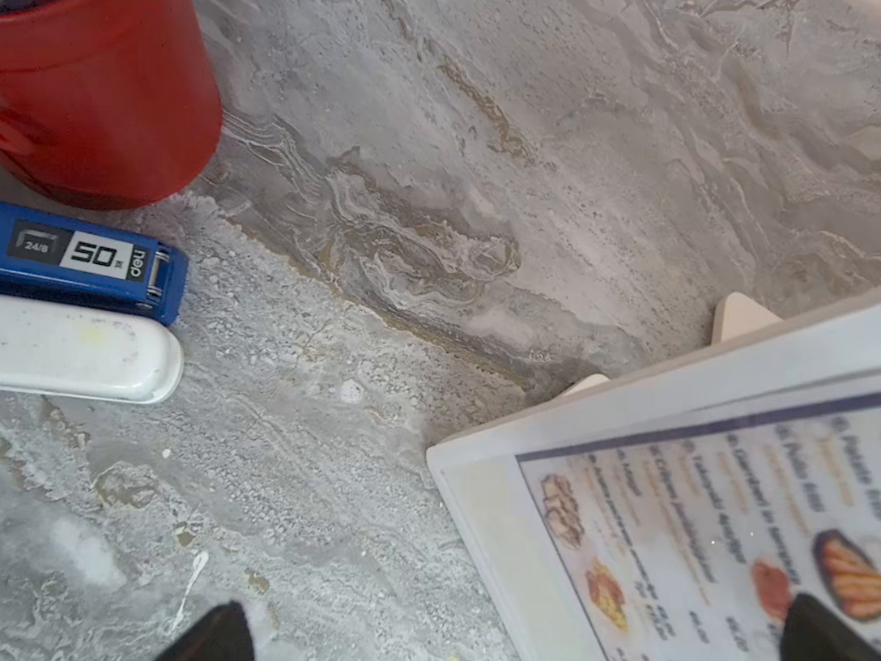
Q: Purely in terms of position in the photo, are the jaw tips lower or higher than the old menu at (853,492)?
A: lower
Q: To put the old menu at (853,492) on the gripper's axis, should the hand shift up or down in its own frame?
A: up
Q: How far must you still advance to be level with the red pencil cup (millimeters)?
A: 113
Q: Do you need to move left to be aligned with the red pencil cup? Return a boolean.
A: true
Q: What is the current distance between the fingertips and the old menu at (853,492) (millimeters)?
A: 61
